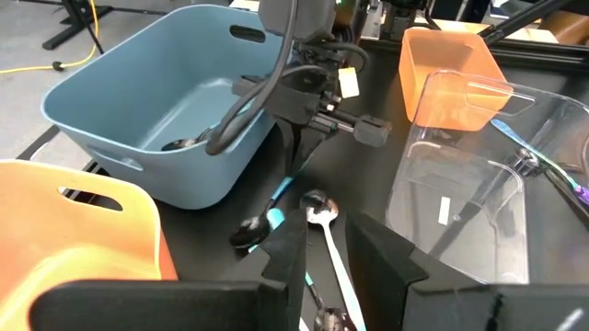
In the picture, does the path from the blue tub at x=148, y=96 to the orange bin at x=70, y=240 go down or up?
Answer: down
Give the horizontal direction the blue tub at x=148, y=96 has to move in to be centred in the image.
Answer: right
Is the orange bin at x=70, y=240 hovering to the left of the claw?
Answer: yes
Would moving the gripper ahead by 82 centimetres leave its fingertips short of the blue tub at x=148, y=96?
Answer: no
